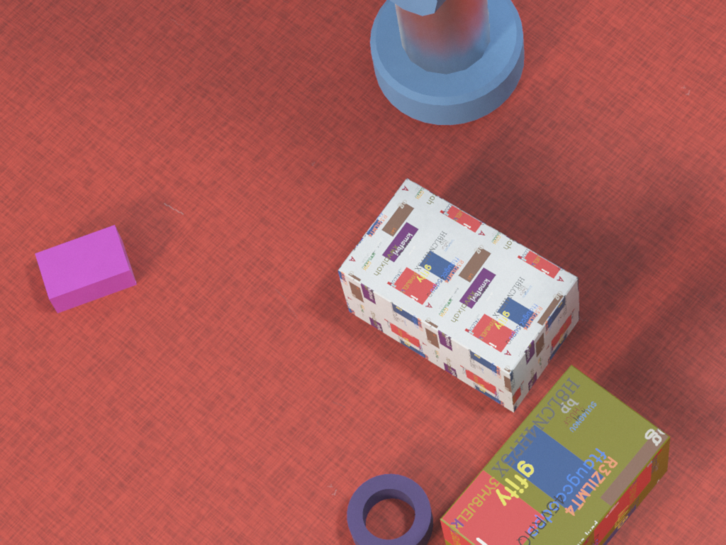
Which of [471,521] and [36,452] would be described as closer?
[471,521]

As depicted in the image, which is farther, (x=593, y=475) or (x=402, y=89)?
(x=402, y=89)

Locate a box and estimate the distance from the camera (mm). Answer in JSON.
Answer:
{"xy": [461, 294], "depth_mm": 1258}

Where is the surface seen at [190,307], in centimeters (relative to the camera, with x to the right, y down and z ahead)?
(-11.2, 2.3, 134.6)

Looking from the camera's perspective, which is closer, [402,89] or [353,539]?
[353,539]

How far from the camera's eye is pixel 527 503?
3.947ft

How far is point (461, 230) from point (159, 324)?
21.2 centimetres

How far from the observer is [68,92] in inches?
55.96

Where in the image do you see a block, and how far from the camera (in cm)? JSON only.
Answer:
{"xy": [85, 269], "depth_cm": 133.9}

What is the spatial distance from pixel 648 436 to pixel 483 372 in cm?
11.1

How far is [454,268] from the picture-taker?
1265 mm

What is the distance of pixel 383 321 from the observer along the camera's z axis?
1.30m

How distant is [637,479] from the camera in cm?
120.7

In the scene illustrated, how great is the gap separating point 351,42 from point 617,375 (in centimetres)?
30.0

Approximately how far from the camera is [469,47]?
1337 mm

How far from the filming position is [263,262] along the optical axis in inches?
53.28

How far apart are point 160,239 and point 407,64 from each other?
19.8 cm

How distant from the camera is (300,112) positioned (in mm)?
1396

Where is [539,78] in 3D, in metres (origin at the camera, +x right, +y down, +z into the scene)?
(0.118, -0.129, 1.388)
